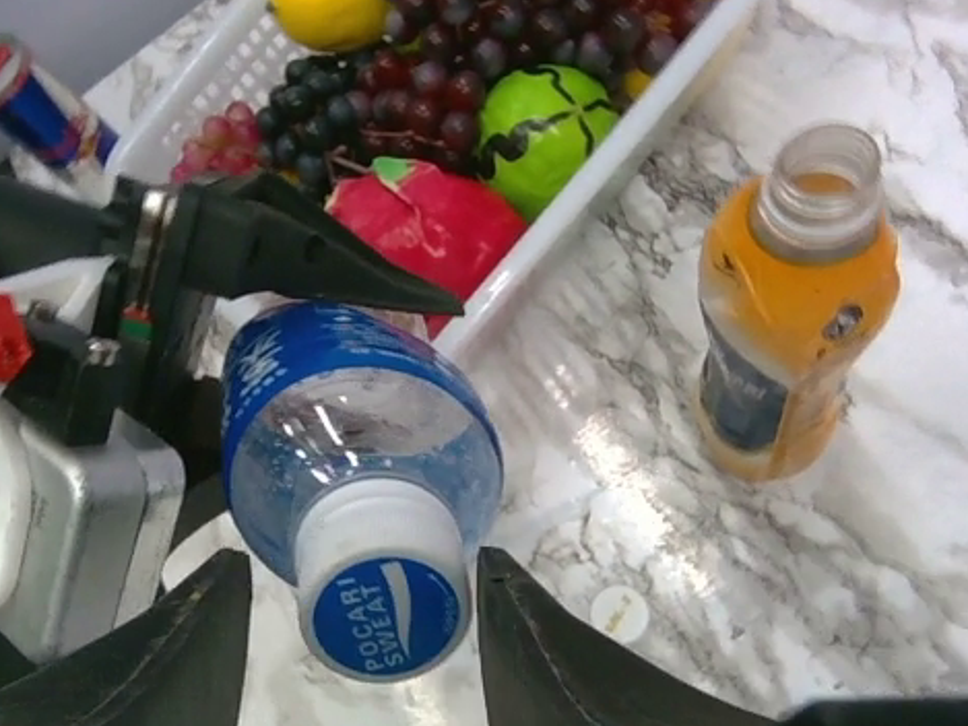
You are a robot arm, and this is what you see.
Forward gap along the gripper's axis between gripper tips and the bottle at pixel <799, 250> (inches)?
That'd be 4.4 inches.

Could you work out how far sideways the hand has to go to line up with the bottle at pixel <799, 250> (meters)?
Should be 0.122 meters to the right.

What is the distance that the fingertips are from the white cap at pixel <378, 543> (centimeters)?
1.9 centimeters, roughly.

